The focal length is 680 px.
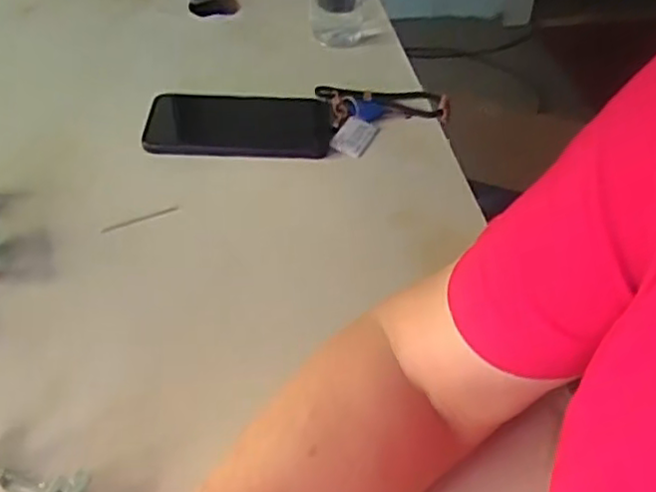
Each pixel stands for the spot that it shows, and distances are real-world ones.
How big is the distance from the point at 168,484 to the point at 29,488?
0.276 feet

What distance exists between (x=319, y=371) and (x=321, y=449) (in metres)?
0.043

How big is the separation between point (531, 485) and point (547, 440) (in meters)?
0.033

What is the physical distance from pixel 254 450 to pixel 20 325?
22.2 centimetres

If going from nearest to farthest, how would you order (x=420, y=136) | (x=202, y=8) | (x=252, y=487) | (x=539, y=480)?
1. (x=252, y=487)
2. (x=539, y=480)
3. (x=420, y=136)
4. (x=202, y=8)

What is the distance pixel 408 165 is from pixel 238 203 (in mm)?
160

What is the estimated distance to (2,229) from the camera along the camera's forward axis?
0.551 metres

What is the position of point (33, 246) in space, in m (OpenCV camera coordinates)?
(-0.225, 0.000, 0.531)

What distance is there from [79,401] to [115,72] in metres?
0.439

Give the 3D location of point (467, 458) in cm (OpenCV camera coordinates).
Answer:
(8.5, 12.9, 40.7)

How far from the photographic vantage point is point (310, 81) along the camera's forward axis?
776 millimetres

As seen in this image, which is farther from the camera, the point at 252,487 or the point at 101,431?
the point at 101,431

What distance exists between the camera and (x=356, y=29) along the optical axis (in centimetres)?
77.3

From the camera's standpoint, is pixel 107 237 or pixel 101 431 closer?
pixel 101 431

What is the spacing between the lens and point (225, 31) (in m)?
0.795

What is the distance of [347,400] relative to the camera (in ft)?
1.195

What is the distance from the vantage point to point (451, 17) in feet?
8.383

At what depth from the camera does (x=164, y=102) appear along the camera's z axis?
68.1 centimetres

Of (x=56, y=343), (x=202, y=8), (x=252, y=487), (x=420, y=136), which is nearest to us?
(x=252, y=487)

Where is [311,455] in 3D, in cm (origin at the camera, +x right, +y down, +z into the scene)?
(-0.8, 10.9, 35.2)

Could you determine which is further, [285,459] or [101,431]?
[101,431]

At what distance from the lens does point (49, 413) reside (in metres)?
0.432

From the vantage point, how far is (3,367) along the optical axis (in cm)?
45.1
